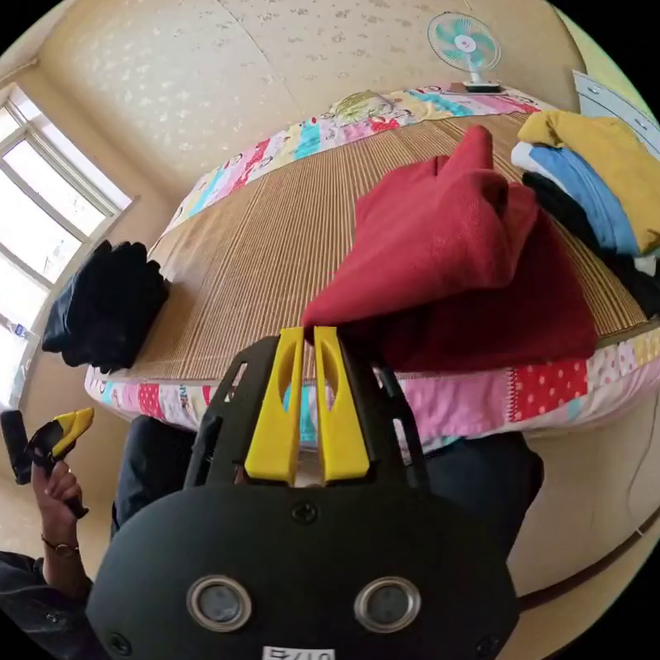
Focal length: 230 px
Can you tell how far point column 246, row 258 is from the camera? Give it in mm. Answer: about 514 mm
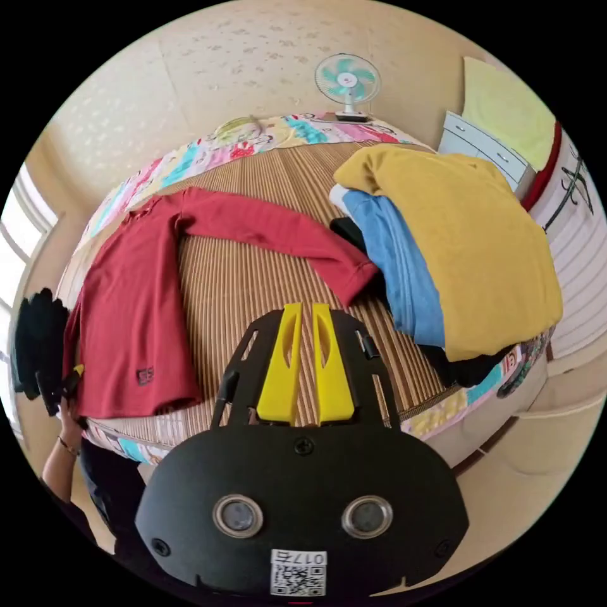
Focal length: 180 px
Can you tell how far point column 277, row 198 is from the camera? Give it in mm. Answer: about 388 mm
